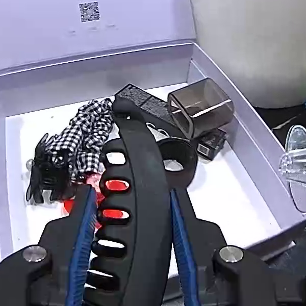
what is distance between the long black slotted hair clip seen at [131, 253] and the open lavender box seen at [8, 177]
19.9 centimetres

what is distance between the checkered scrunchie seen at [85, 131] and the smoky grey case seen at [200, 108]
10.0 centimetres

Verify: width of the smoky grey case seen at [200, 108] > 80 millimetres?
No

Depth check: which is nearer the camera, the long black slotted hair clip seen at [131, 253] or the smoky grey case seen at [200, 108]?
The long black slotted hair clip

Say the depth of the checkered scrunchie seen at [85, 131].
26.9 centimetres

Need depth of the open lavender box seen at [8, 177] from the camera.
26.6 centimetres

